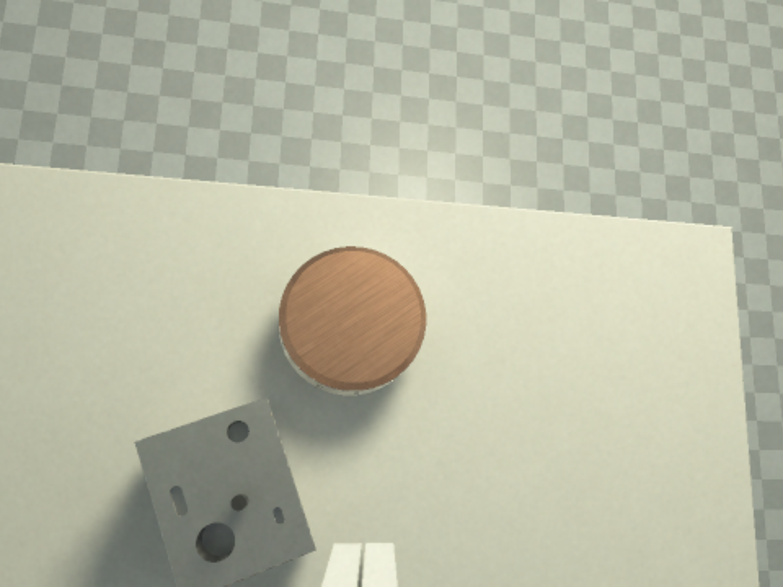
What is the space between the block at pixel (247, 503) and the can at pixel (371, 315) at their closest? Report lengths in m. 0.025
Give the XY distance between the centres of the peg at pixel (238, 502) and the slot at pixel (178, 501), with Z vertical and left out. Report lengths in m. 0.029
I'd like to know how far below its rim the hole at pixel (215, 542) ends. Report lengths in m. 0.029
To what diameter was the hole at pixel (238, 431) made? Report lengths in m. 0.011
